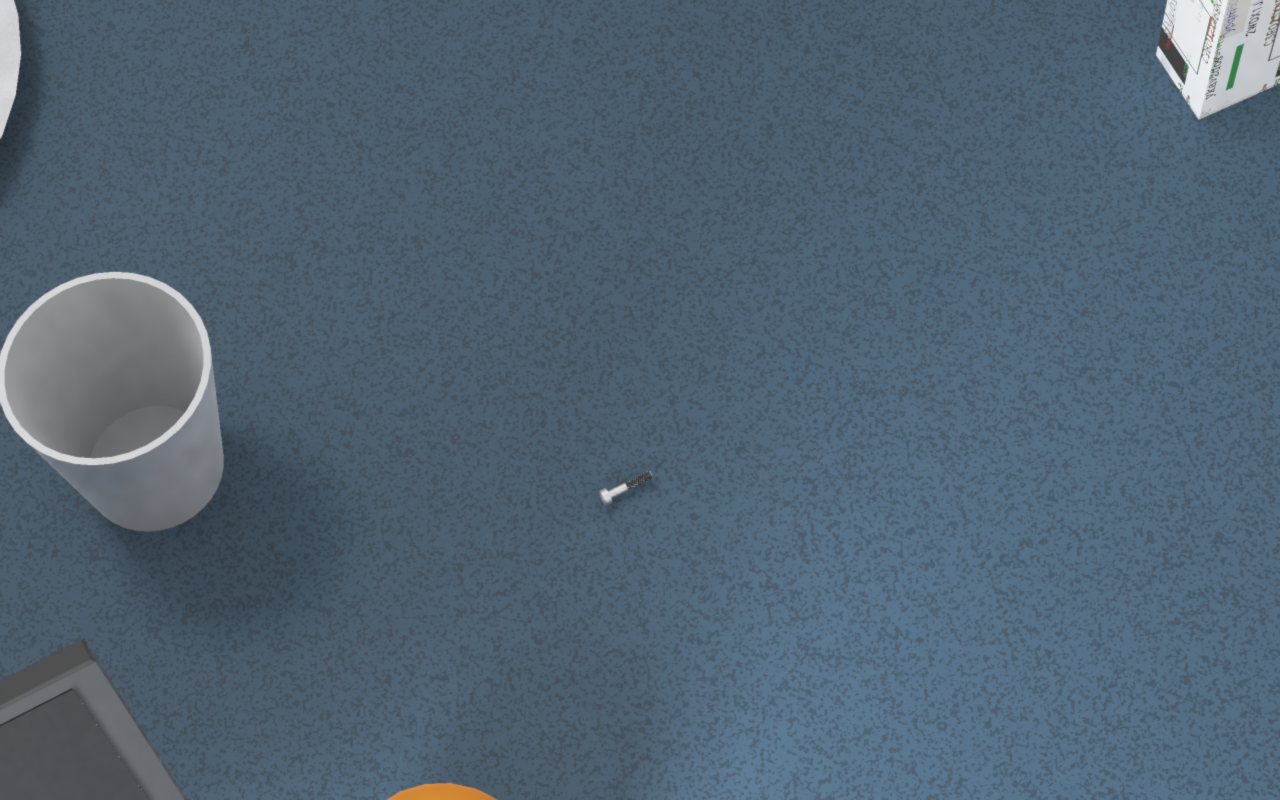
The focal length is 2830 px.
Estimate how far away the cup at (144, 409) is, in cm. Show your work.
Real size ≈ 11.5 cm
Opposite edges: (36, 301), (218, 483)
Size in the image = √((218 − 36)² + (483 − 301)²) = 257 px
Depth = focal length × real size / size in the image = 2830 × 11.5 / 257 = 126.6 cm
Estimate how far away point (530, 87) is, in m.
1.330
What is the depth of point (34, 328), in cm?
118.3
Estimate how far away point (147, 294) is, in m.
1.188
